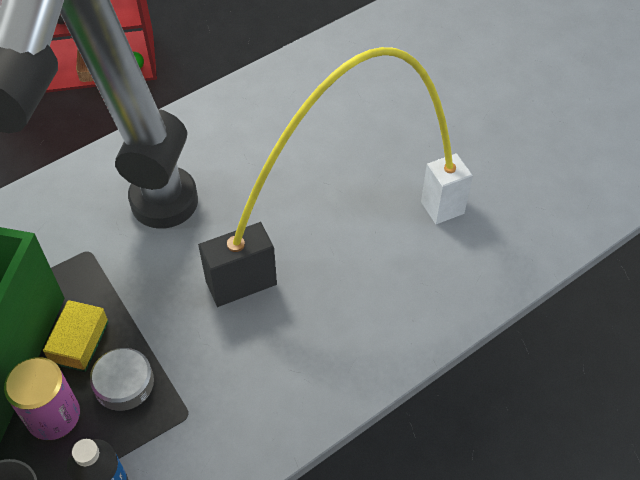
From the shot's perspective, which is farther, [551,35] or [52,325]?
[551,35]

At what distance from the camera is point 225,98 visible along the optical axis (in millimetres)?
1558

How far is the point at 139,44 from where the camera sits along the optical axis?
2.696 m

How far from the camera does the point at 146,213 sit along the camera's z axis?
1.363m

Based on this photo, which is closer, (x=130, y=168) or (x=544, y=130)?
(x=130, y=168)

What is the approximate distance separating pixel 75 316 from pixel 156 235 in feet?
0.664

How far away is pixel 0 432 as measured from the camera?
1.170 metres

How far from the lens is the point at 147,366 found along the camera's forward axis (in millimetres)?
1204

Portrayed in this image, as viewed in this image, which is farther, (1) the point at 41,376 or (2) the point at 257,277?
(2) the point at 257,277

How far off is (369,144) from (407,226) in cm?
18.6

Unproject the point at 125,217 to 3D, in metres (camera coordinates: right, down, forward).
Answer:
(-0.318, -0.037, 1.401)

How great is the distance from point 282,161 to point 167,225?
0.761ft

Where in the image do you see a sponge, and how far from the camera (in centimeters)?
[76,335], 122.6 centimeters

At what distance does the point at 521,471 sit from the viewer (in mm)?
1904

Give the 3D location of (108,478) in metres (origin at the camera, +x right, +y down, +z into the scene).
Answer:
(-0.262, 0.296, 1.061)

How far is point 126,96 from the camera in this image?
1184 millimetres

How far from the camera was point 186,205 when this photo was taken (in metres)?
1.373

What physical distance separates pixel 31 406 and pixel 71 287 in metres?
0.270
